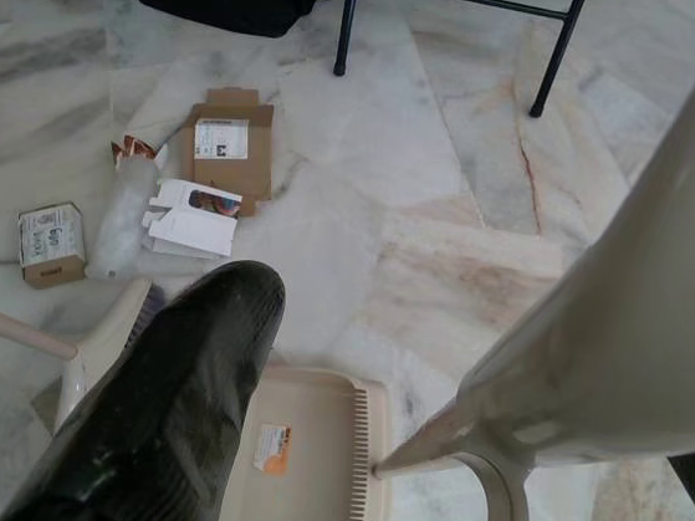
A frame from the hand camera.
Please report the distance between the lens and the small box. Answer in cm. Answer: 77.5 centimetres
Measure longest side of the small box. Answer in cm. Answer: 13.1 centimetres
